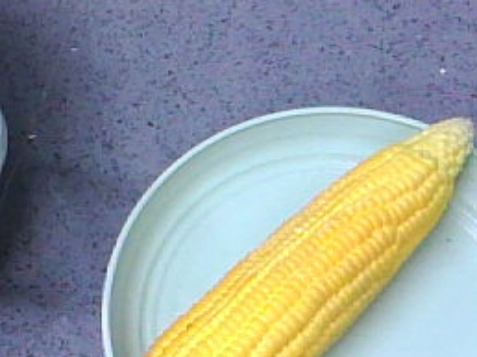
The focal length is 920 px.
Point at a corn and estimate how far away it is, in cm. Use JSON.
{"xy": [232, 356], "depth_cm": 35.1}
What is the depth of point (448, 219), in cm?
40.3
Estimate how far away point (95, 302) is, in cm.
41.9
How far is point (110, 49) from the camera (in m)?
0.484
